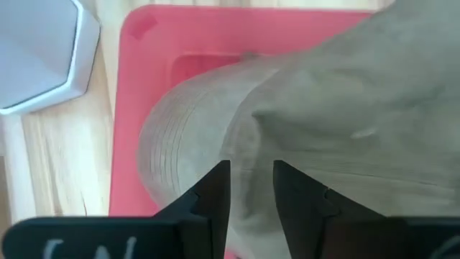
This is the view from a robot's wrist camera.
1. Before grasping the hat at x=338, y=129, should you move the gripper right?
yep
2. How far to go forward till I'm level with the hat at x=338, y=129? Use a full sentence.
Projected onto the approach axis, the distance from the fingertips to the hat at x=338, y=129 comes to 0.9cm.
